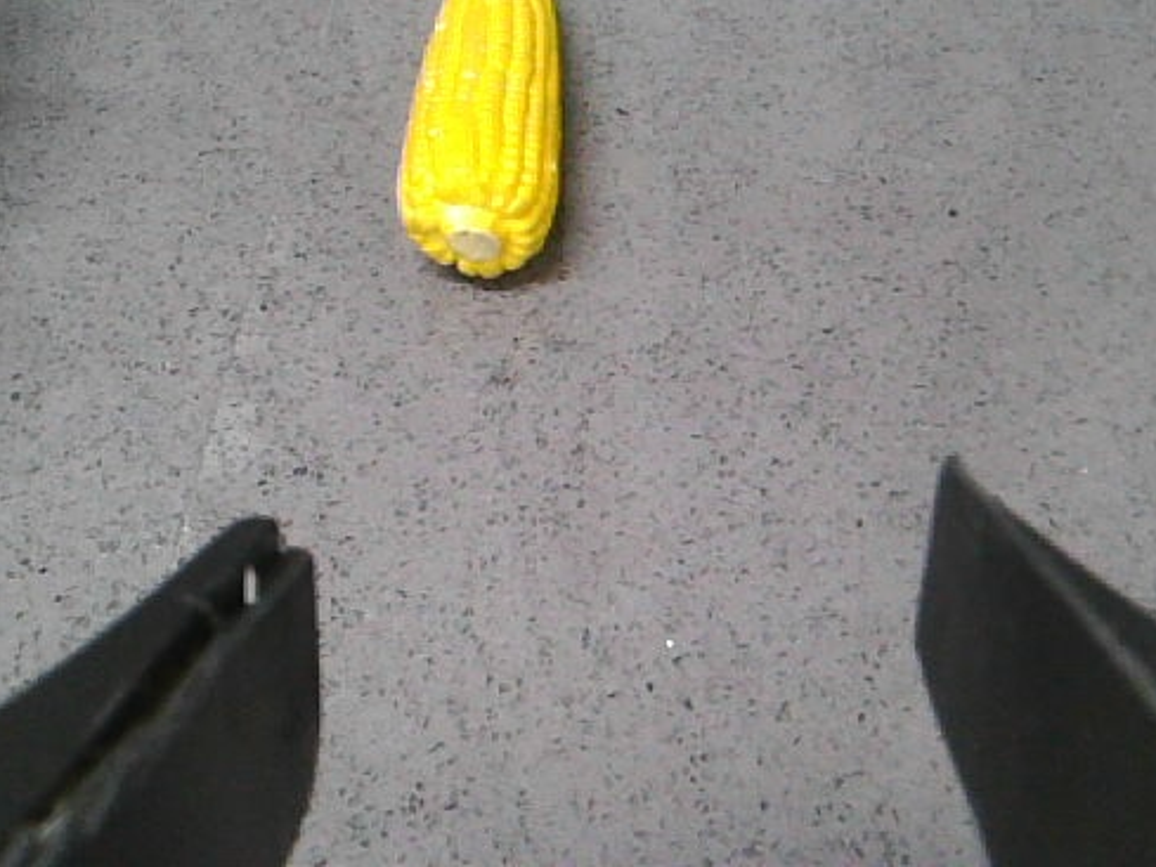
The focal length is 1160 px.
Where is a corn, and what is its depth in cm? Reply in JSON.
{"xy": [478, 180], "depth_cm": 35.6}
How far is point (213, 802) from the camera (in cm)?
9.1
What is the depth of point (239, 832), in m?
0.097
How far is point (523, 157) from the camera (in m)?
0.366
